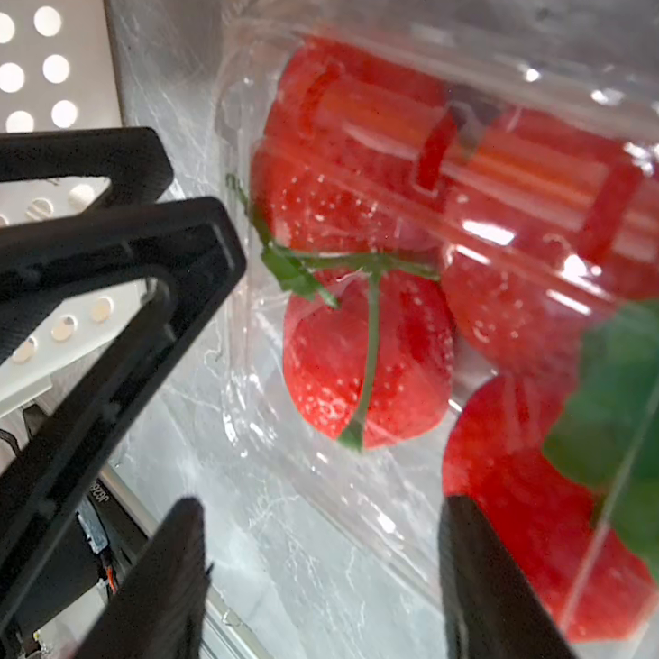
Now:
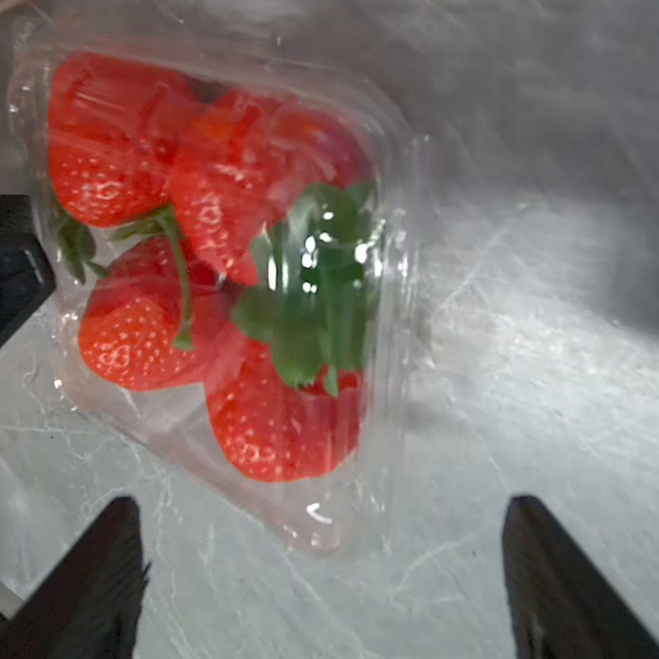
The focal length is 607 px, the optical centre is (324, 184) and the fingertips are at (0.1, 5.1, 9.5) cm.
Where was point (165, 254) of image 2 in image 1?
[411, 305]
